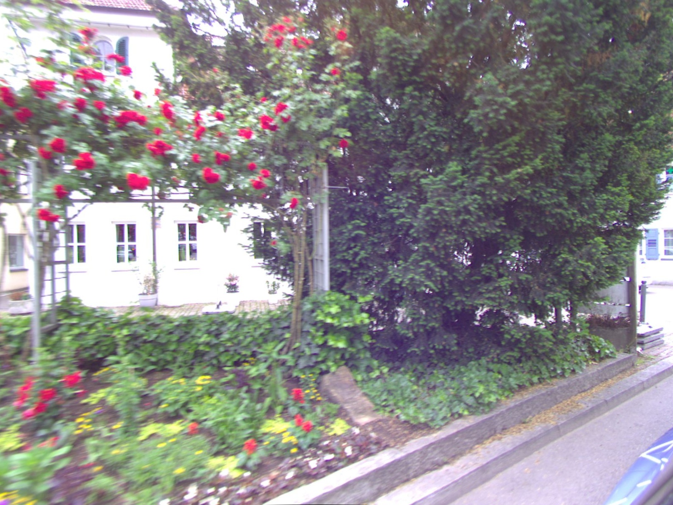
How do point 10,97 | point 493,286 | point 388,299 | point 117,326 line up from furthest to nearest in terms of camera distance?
point 117,326
point 388,299
point 493,286
point 10,97

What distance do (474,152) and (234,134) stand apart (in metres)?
1.91

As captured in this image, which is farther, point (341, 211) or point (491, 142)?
point (341, 211)

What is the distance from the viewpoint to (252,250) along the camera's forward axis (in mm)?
5130

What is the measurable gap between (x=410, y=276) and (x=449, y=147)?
1108 millimetres

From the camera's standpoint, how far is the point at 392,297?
178 inches

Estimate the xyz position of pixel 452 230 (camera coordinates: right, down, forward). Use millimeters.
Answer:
(941, -172, 3434)

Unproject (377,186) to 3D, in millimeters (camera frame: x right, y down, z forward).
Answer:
(409, -634, 4159)

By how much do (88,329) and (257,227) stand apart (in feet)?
17.9

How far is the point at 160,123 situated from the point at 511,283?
3385 millimetres

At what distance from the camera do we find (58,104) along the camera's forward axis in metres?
2.89

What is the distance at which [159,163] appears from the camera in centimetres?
325

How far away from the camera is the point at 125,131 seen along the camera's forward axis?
3164mm

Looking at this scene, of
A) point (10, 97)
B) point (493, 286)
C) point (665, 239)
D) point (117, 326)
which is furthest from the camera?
point (665, 239)

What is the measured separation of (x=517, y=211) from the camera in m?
3.77

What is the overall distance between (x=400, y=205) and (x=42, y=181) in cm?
287

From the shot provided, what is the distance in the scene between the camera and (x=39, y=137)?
3242 mm

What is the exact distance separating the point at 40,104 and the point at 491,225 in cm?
360

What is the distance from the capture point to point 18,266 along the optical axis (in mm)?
14335

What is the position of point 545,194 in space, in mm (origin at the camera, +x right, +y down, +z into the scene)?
(1704, -458, 3477)

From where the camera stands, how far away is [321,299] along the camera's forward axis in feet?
15.2

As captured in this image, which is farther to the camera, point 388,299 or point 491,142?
point 388,299

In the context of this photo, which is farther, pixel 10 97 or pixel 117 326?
pixel 117 326
